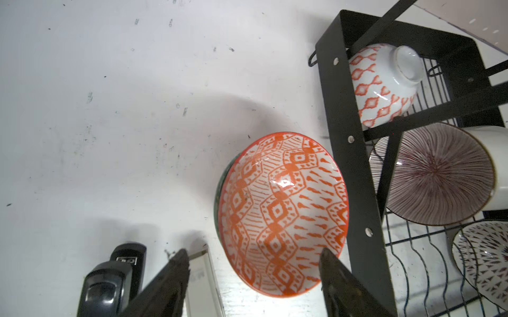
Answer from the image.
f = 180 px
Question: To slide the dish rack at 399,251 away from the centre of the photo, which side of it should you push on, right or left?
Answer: left

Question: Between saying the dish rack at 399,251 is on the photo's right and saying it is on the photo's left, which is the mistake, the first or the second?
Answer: the second

